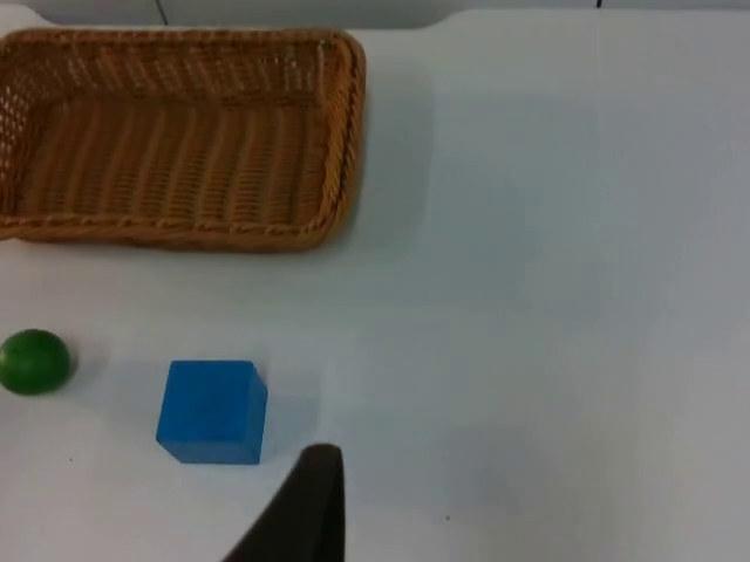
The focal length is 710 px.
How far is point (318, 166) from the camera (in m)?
0.54
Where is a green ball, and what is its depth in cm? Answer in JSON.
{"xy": [32, 362], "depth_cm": 44.4}
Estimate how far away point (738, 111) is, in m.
0.55
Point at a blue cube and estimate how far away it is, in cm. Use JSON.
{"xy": [212, 411], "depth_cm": 40.3}
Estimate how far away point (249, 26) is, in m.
0.68
